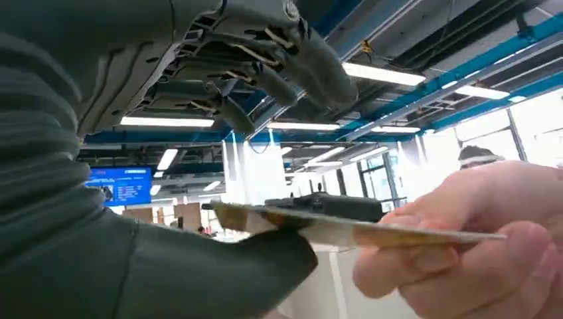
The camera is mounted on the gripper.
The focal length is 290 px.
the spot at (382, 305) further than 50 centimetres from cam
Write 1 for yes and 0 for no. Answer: 0
